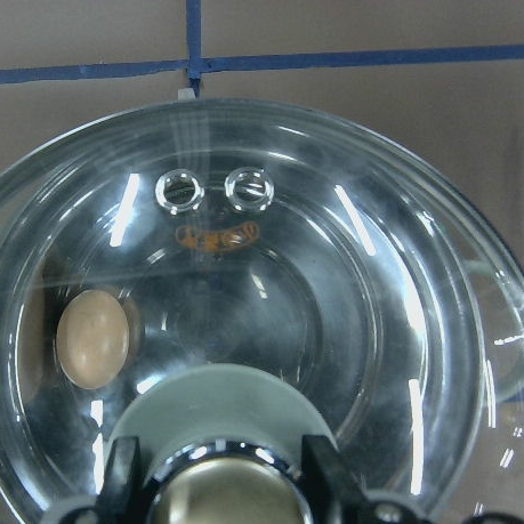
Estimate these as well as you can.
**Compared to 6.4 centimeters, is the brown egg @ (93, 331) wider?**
No.

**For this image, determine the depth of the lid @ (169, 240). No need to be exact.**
Roughly 27 centimeters.

